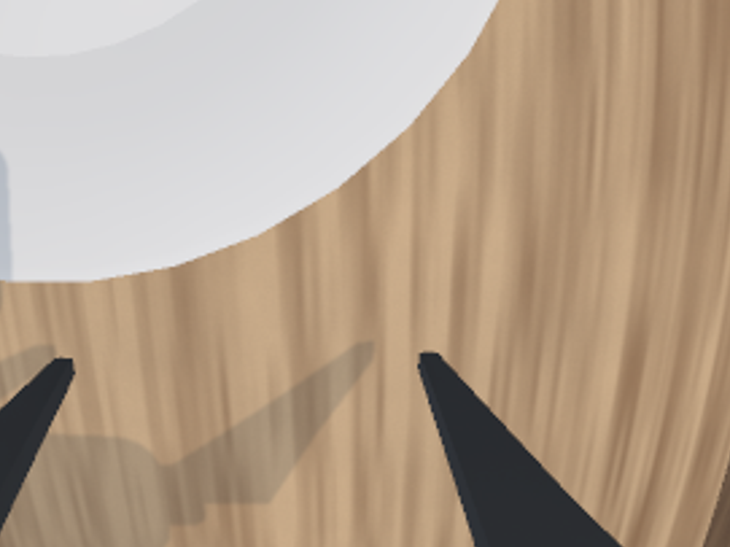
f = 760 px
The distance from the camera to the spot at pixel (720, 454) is 8.1 inches.
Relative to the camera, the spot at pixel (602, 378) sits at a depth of 7.4 inches.
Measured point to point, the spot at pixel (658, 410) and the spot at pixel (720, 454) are 1.3 inches apart.
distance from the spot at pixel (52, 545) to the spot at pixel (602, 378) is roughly 6.0 inches
